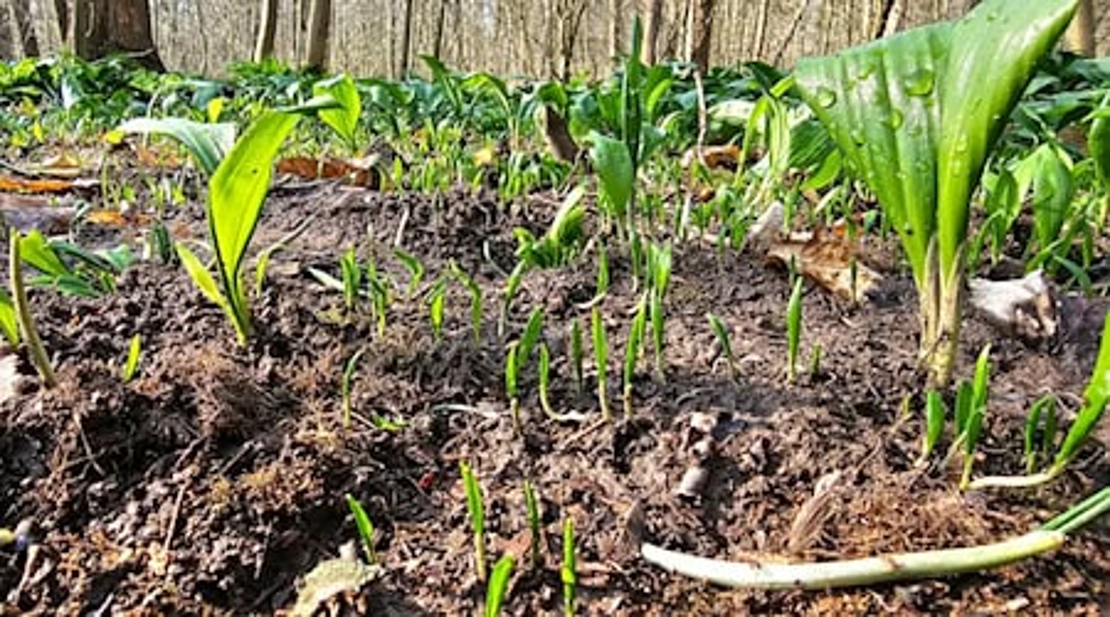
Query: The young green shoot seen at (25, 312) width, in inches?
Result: 0.2 inches
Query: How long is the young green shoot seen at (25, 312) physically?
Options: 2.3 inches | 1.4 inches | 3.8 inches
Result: 2.3 inches
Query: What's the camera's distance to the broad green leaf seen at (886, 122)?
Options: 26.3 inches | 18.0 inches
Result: 18.0 inches
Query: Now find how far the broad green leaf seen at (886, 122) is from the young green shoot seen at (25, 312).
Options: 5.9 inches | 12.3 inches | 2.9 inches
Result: 12.3 inches
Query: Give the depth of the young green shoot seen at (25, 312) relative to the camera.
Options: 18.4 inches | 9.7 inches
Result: 18.4 inches
